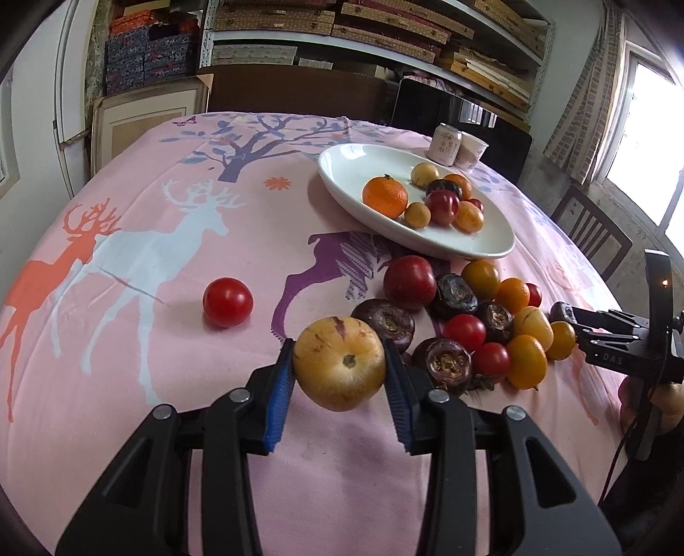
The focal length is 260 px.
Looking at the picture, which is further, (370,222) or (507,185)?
(507,185)

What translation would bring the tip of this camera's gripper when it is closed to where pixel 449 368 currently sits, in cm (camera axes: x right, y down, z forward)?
(6.6, 1.6, 0.9)

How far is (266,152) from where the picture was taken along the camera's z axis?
35.4cm

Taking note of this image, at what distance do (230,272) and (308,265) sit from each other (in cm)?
6.1

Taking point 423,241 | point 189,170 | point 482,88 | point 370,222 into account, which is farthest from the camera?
point 482,88

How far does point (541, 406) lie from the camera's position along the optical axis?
141 mm

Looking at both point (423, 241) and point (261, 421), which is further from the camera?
point (423, 241)

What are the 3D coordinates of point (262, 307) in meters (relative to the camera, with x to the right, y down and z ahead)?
(-0.050, 0.017, 0.168)

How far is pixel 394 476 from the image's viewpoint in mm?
105

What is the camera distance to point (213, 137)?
382 millimetres

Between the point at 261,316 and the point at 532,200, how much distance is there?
1857 millimetres

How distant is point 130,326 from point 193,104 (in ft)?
3.89

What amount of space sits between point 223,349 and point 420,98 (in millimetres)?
1329

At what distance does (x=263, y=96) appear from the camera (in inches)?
37.12

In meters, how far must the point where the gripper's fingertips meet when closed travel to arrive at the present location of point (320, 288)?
0.07

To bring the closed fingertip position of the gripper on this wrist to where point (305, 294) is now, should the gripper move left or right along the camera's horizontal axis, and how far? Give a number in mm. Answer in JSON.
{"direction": "left", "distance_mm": 23}

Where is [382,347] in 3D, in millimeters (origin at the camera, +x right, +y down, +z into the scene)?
(19, 28, 109)

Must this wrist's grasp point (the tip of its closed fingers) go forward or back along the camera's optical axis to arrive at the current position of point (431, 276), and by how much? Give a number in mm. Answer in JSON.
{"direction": "forward", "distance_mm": 43}

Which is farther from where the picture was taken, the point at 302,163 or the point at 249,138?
the point at 249,138

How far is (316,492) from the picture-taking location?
0.09 m

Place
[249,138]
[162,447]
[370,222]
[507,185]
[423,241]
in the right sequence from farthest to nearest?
[507,185] → [249,138] → [370,222] → [423,241] → [162,447]

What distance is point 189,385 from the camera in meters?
0.12

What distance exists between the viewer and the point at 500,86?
0.97 m

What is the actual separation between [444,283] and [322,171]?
15.6 centimetres

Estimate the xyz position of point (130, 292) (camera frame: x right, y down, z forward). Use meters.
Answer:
(-0.145, 0.008, 0.141)

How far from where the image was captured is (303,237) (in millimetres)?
228

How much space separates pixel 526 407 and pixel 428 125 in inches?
52.01
